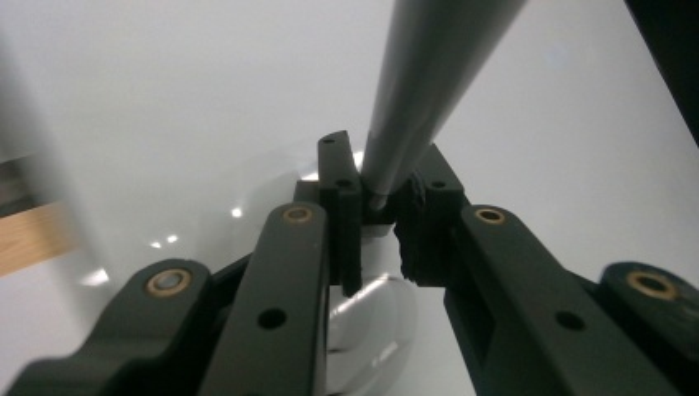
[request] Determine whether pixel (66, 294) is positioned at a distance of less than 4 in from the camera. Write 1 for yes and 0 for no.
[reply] 0
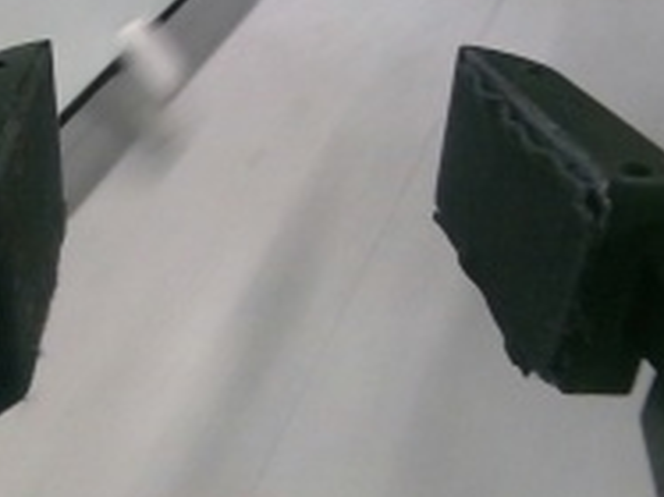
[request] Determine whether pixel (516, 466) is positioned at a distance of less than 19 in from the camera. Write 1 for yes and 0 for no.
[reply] 1
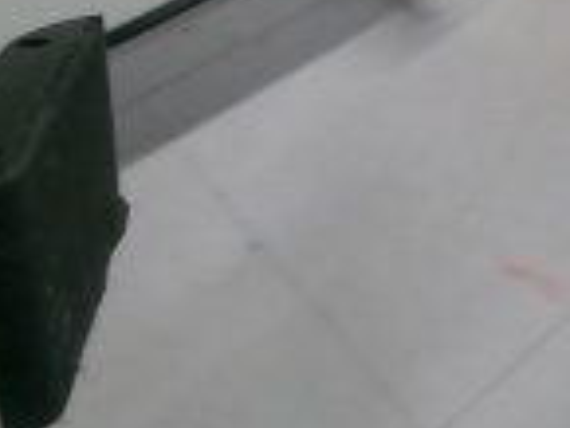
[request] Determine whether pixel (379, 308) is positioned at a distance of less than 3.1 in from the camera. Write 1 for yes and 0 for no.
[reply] 0
